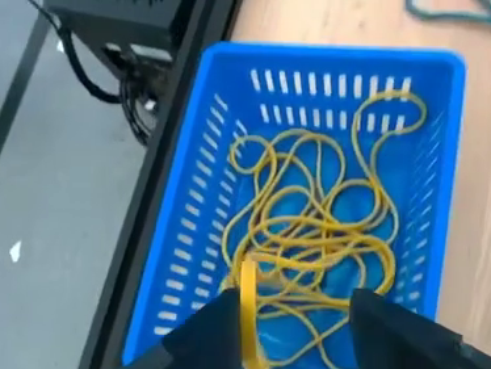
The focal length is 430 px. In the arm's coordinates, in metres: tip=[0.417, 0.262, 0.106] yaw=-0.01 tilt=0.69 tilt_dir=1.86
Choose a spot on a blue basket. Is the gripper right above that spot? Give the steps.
Blue basket: at (193, 235)
Going straight down, the gripper lands at: (335, 342)
Error right in the image ≈ -0.060 m
Error up in the image ≈ 0.046 m
Image right, in the arm's axes = (cos(yaw), sin(yaw)) = (cos(-0.01), sin(-0.01)) = (1.000, -0.010)
Image up, in the arm's axes = (-sin(yaw), cos(yaw)) = (0.010, 1.000)
Move = error right × image right + error up × image up = -0.060 × (1.000, -0.010) + 0.046 × (0.010, 1.000) = (-0.060, 0.047) m
Goal = tip + move = (0.417, 0.262) + (-0.060, 0.047) = (0.357, 0.309) m
Distance to move = √((-0.060)² + 0.047²) = 0.076 m
Lined up (within 0.02 m)? 0.076 ≥ 0.02, so no
